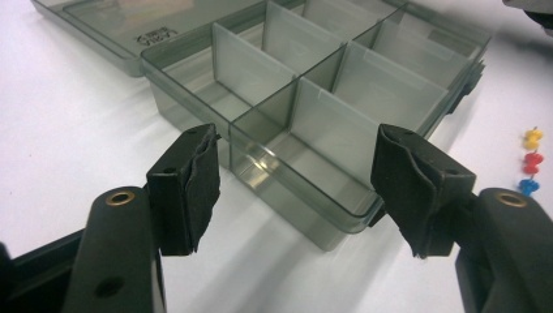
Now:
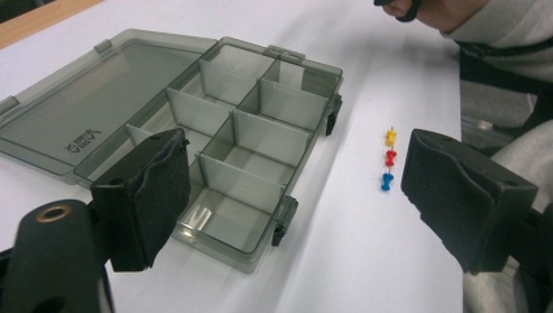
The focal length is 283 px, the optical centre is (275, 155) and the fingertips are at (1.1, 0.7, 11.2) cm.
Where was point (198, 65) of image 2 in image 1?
out of view
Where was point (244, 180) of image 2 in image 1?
[347, 127]
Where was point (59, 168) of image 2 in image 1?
[123, 53]
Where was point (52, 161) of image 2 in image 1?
[117, 47]
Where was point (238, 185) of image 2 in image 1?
[333, 134]
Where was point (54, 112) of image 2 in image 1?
[132, 5]
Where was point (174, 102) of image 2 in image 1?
[270, 23]
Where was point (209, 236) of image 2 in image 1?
[297, 174]
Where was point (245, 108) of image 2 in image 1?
[362, 44]
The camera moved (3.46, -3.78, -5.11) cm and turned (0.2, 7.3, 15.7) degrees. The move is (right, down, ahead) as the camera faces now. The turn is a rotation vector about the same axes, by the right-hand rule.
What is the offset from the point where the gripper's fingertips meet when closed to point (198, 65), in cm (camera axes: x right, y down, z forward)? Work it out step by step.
Match in image 1: out of view, so can't triangulate
Depth by eye ≈ 26.6 cm
Right of the camera = (x - centre x) * depth / focal length = (198 - 275) * 26.6 / 283 = -7.2 cm
Down from the camera = (y - centre y) * depth / focal length = (65 - 155) * 26.6 / 283 = -8.5 cm
From the fingertips = (right, down, depth) - fingertips = (-7.2, -8.5, 26.6) - (1.1, 0.7, 11.2) = (-8.3, -9.2, 15.4) cm
Between the fingers? no
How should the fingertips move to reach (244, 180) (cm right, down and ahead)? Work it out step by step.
Match in image 1: (347, 127)
Lens distortion: small
Without the rotation = (347, 127) rotated by (-0.2, -7.3, -15.7) degrees = (300, 115)
Shift in y = 115 - 180 = -65 px
Pixels from centre = 115 - 155 = -40 px
Depth = (focal length * move down - pixels from centre * move ahead) / shift = (283 * (-3.78) - (-40) * (-5.11)) / (-65) = (-1069.74 - 204.4) / (-65) = -1274.14 / (-65) = 19.6 cm
Right of the camera = (x - centre x) * depth / focal length = (244 - 275) * 19.6 / 283 = -2.1 cm
Down from the camera = (y - centre y) * depth / focal length = (180 - 155) * 19.6 / 283 = 1.7 cm
From the fingertips = (right, down, depth) - fingertips = (-2.1, 1.7, 19.6) - (1.1, 0.7, 11.2) = (-3.2, 1.0, 8.4) cm
Between the fingers? no
